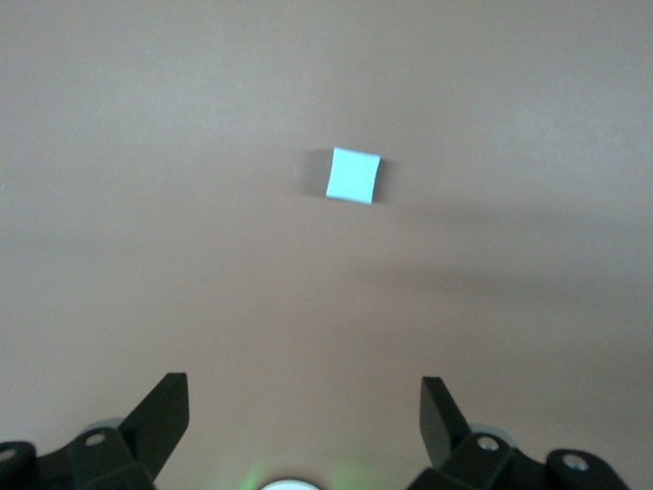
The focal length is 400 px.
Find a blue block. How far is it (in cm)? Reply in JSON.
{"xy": [354, 168], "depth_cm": 49.2}
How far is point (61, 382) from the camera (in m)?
0.65
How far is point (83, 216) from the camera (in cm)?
58.5
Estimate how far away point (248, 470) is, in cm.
67.3
